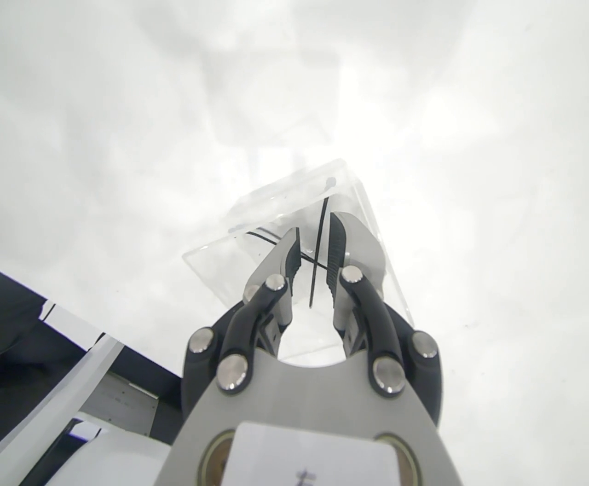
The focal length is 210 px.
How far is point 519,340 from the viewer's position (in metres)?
0.177

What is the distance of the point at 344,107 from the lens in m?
0.106

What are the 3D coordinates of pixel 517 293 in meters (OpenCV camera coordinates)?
(0.154, 0.050, 0.154)

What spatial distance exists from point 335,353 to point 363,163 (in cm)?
18.0

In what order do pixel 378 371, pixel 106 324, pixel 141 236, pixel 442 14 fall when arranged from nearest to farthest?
pixel 378 371, pixel 442 14, pixel 141 236, pixel 106 324

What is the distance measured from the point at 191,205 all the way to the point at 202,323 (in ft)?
0.387

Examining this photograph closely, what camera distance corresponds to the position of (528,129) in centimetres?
10.6

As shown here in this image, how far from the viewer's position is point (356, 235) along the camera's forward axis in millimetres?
101

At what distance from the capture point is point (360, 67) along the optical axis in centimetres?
9.8

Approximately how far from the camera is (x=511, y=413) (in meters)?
0.230

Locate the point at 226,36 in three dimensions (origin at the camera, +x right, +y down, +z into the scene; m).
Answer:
(-0.040, -0.089, 0.096)

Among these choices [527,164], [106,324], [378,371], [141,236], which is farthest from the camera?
[106,324]

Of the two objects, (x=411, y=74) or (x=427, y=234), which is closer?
(x=411, y=74)

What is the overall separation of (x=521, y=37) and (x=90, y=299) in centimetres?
33.3

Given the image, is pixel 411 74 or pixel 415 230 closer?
pixel 411 74

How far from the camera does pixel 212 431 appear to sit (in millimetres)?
49

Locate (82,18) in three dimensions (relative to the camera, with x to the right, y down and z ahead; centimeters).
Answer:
(-10.9, -9.9, 9.5)

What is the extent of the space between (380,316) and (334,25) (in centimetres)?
12.4

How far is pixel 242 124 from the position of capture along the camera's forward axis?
112mm

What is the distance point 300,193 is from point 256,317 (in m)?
0.078

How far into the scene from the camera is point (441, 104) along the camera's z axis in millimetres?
103
